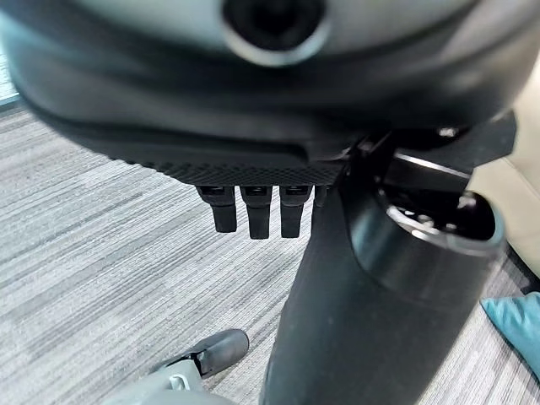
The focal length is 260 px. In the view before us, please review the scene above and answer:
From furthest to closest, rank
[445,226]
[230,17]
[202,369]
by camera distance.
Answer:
[202,369] > [445,226] > [230,17]

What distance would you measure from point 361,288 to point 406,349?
1.9cm

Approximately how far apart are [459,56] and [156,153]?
6.7 cm

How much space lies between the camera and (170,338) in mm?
518

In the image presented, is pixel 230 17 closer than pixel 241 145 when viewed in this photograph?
Yes

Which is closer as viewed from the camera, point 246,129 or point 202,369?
point 246,129

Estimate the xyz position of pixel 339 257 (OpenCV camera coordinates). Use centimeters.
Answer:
(1.5, 1.2, 6.5)

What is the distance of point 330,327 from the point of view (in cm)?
7.0

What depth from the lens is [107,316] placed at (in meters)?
0.503

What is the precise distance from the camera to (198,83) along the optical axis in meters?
0.048

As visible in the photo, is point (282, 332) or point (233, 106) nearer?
point (233, 106)

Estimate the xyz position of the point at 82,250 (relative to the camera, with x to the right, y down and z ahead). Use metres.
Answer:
(-0.416, 0.079, 0.533)

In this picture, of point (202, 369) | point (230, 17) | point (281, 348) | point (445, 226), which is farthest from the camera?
point (202, 369)

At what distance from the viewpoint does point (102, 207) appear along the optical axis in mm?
572

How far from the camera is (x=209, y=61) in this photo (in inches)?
1.79

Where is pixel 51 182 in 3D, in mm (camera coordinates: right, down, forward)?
(-507, -65, 561)

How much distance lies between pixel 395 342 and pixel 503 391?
3.425ft

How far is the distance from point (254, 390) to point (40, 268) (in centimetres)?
49.2

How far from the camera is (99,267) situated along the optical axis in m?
0.530

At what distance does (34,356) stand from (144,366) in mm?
190

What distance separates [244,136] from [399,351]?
64 mm

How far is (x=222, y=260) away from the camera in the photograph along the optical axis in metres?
0.602

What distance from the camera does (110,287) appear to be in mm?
522
